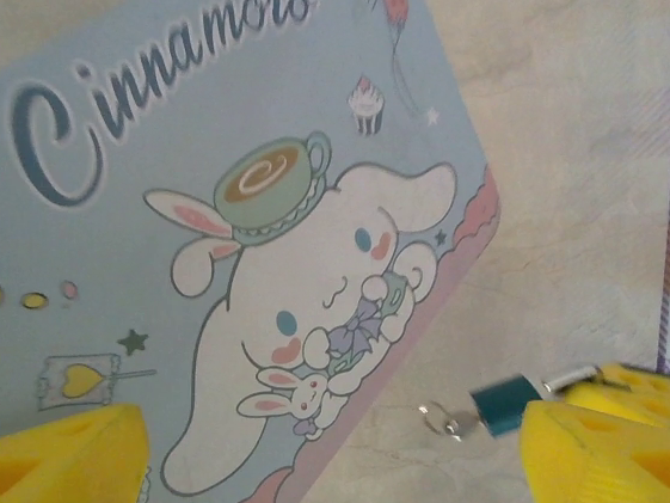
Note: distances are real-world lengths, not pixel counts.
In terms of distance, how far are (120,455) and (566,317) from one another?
15.49 inches

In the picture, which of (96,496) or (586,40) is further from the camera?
(586,40)

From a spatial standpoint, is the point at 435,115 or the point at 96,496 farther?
the point at 435,115

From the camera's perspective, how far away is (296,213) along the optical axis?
0.127m

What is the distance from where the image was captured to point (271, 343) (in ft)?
0.414

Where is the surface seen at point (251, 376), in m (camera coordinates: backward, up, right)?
(-0.123, -0.033, -0.022)

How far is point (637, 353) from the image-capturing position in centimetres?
51.4

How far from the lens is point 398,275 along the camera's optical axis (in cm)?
15.4

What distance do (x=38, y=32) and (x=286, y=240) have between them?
4.27 inches

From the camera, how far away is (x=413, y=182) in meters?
0.154

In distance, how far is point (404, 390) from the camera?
274mm

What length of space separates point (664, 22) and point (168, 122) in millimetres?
572

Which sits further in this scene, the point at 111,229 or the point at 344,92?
the point at 344,92

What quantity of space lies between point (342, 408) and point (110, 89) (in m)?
0.107

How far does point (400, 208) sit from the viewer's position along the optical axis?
0.497ft

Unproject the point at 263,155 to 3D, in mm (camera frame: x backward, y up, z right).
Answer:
(-118, 24, -18)

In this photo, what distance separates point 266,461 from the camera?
0.128 meters

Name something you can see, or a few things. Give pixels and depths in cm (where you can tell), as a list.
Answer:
- padlock (503, 403): 19.0 cm
- small ring (437, 416)
- blue cartoon tin (194, 201): 10.8 cm
